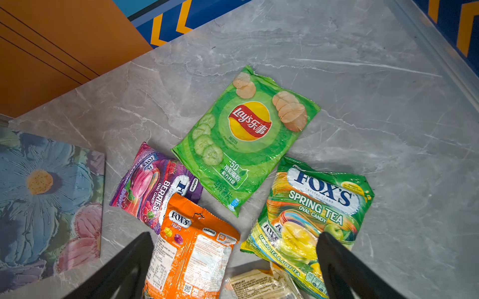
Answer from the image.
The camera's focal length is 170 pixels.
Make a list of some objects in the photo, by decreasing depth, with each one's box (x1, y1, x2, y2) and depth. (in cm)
- purple candy bag: [110, 142, 203, 234]; 31.2 cm
- green chip bag: [172, 66, 320, 217]; 30.6 cm
- orange candy bag: [143, 194, 240, 299]; 25.4 cm
- green chip bag: [240, 156, 374, 298]; 23.5 cm
- beige snack packet: [221, 262, 303, 299]; 22.1 cm

